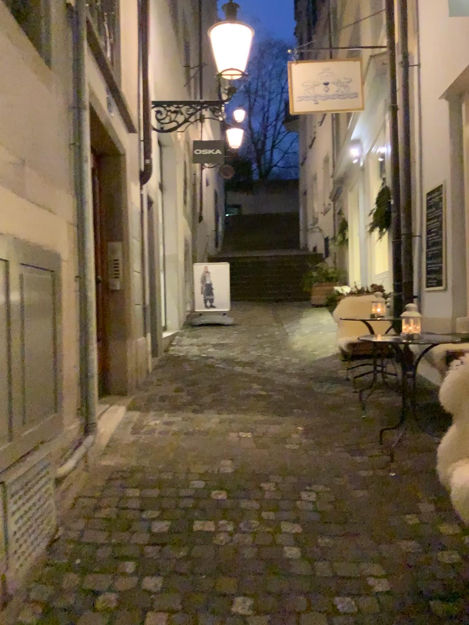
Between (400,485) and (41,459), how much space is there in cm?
187

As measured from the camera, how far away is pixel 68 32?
2781mm

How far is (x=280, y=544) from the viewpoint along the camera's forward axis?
2.25 metres

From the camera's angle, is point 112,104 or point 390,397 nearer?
point 112,104

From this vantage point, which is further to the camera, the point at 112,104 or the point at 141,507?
the point at 112,104

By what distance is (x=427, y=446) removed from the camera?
10.9 ft

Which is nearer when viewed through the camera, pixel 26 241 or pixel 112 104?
pixel 26 241

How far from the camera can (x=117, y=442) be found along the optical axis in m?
3.39

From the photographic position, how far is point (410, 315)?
131 inches

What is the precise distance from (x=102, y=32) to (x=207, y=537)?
3585mm

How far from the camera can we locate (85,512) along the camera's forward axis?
8.04ft

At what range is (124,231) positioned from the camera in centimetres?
450

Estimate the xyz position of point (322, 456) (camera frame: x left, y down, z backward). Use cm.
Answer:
(-55, 94, -323)

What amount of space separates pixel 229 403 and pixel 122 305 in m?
1.26

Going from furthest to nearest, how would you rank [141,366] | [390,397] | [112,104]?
[141,366] > [390,397] > [112,104]

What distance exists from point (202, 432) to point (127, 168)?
236 centimetres

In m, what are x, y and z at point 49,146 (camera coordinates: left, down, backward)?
(0.85, -0.73, -2.39)

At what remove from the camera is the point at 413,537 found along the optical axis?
7.63 ft

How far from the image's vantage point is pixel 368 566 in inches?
83.3

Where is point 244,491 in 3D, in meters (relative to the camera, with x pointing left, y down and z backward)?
(-0.06, 0.98, -2.74)

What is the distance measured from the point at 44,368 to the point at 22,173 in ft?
2.71

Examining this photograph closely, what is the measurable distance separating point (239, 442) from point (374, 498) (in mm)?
1028

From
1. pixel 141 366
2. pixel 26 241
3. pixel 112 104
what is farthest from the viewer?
pixel 141 366
